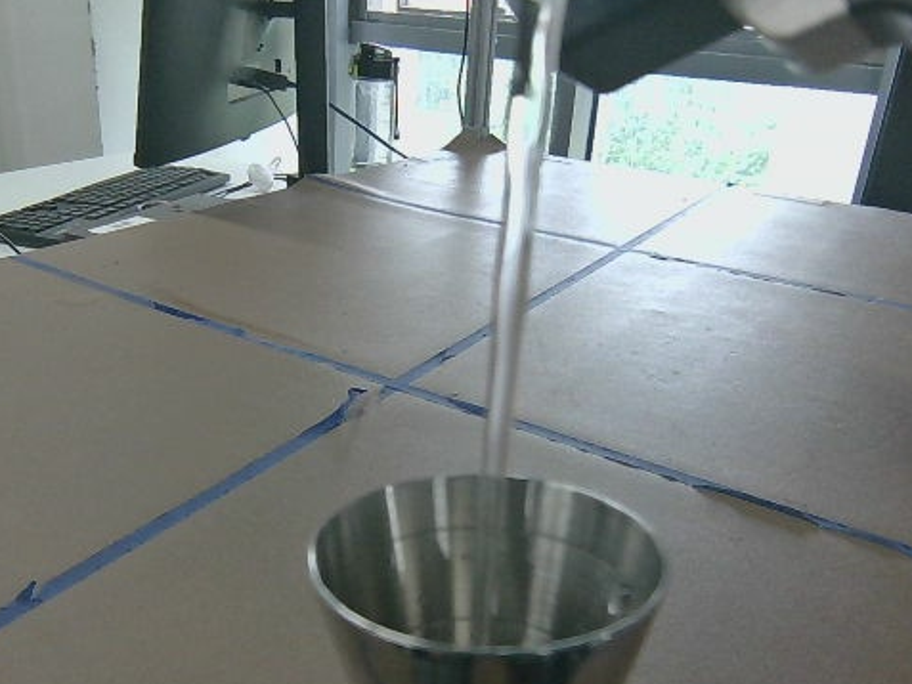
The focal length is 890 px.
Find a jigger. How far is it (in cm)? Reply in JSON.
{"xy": [492, 600], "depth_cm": 14.6}
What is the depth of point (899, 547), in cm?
42.6
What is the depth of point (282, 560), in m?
0.394
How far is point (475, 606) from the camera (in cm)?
14.7
